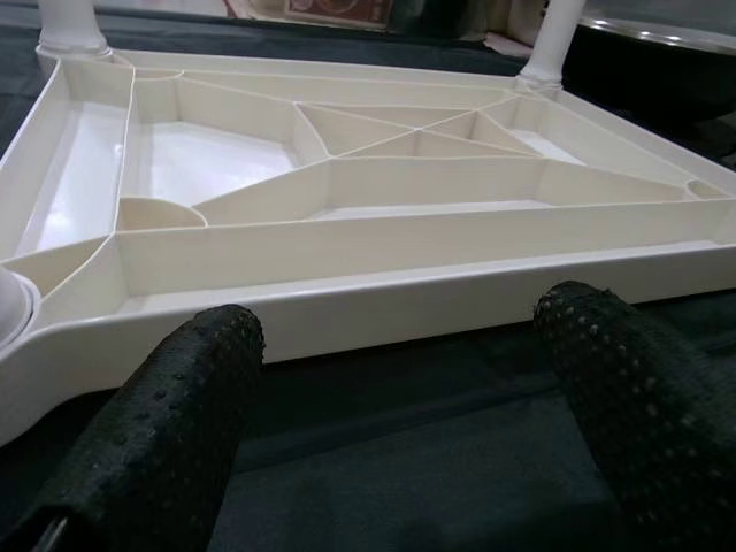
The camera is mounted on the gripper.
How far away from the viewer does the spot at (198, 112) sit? About 34.0 cm
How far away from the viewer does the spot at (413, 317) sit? About 18.3 cm
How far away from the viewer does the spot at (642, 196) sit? About 29.7 cm
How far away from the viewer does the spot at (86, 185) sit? About 24.7 cm
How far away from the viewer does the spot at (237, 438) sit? About 8.0 cm
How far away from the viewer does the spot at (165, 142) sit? About 31.1 cm
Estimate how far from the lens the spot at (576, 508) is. About 15.0 cm
